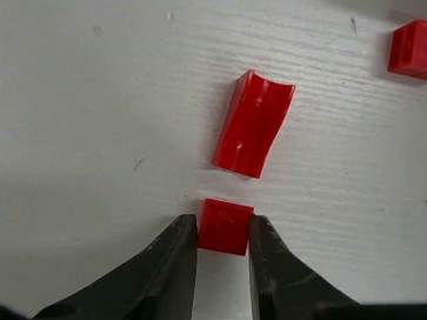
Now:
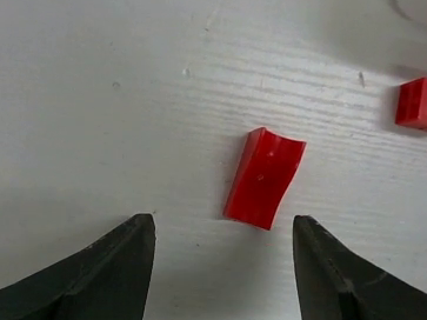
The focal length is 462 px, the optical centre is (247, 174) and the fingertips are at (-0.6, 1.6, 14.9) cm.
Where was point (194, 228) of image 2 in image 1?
[183, 180]
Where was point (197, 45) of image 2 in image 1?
out of view
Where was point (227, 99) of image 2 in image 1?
[214, 44]
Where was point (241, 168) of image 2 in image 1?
[228, 116]
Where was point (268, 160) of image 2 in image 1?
[256, 106]
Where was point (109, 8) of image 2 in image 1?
out of view
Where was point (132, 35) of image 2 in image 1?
out of view
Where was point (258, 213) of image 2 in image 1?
[246, 162]
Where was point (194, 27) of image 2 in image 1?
out of view
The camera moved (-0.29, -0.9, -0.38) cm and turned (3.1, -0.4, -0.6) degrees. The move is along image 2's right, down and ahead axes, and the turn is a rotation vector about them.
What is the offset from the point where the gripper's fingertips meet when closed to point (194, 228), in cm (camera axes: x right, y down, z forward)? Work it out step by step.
In image 1: (183, 180)
Lens distortion: small
Without the rotation = (183, 180) rotated by (-3.1, 0.4, 0.6) degrees = (186, 204)
Parallax in y = 204 - 228 = -24 px
Pixels from centre = 204 - 174 = 30 px
Depth = (focal length × move down - pixels from centre × move ahead) / parallax = (462 × (-0.9) - 30 × (-0.38)) / (-24) = (-415.8 - (-11.4)) / (-24) = -404.4 / (-24) = 16.8 cm
Right of the camera = (x - centre x) × depth / focal length = (194 - 247) × 16.8 / 462 = -1.9 cm
Down from the camera = (y - centre y) × depth / focal length = (228 - 174) × 16.8 / 462 = 2.0 cm
From the fingertips = (right, down, depth) - fingertips = (-1.9, 2.0, 16.8) - (-0.6, 1.6, 14.9) = (-1.3, 0.4, 1.9) cm
Between the fingers? maybe
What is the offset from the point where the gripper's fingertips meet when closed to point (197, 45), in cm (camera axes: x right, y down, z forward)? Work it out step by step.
In image 1: out of view, so can't triangulate
Estimated depth ≈ 16.1 cm
Right of the camera = (x - centre x) × depth / focal length = (197 - 247) × 16.1 / 462 = -1.7 cm
Down from the camera = (y - centre y) × depth / focal length = (45 - 174) × 16.1 / 462 = -4.5 cm
From the fingertips = (right, down, depth) - fingertips = (-1.7, -4.5, 16.1) - (-0.6, 1.6, 14.9) = (-1.1, -6.1, 1.2) cm
Between the fingers? no
